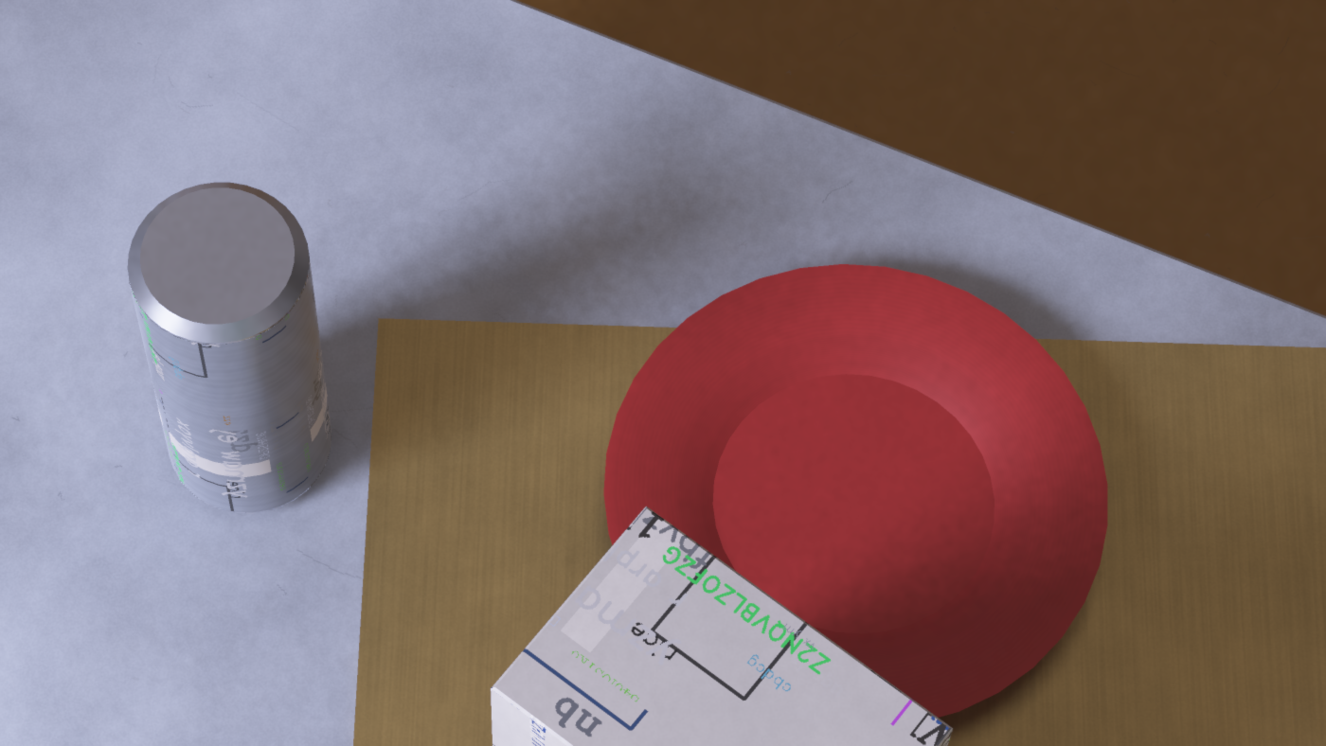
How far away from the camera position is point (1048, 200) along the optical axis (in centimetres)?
201.1

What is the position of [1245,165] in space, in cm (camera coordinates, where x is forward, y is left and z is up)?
(202.5, -33.4, 11.9)

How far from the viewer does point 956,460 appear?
1153 mm

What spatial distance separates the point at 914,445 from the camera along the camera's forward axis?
115.5 cm

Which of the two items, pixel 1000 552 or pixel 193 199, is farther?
pixel 1000 552

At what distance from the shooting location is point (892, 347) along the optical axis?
45.86 inches

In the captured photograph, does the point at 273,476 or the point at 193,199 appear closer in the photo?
the point at 193,199

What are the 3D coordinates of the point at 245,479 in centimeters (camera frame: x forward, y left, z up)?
(111.3, 13.1, -3.4)

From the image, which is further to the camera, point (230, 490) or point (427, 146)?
point (427, 146)

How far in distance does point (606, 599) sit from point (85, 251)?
0.308 m

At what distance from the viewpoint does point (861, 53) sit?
2048mm

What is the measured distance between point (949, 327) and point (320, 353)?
0.701ft

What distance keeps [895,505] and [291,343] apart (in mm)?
216

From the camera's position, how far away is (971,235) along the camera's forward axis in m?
1.194

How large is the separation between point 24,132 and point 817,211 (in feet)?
0.888

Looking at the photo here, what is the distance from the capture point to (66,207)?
1188 mm

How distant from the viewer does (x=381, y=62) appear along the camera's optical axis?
3.988 feet
